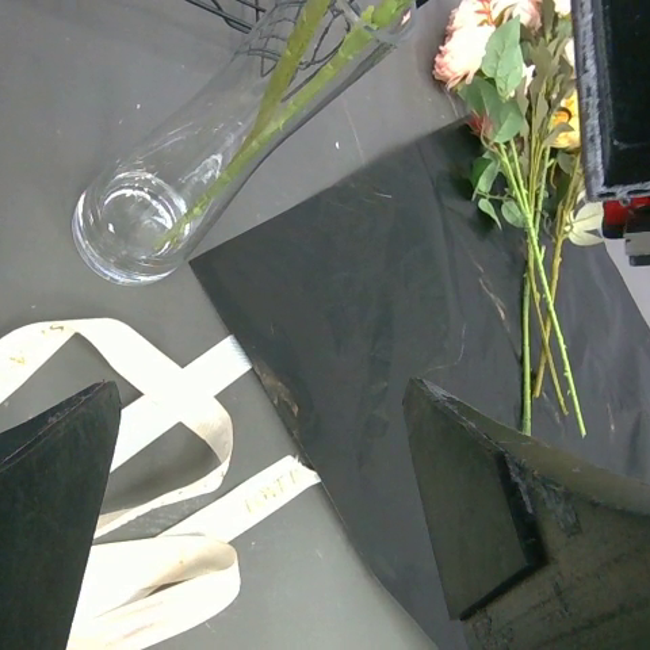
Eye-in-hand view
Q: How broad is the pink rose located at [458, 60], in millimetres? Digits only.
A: 39
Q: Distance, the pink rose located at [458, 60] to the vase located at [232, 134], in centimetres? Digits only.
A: 38.8
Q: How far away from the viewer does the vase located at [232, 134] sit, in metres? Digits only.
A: 0.212
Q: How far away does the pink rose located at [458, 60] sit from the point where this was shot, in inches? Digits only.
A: 19.5
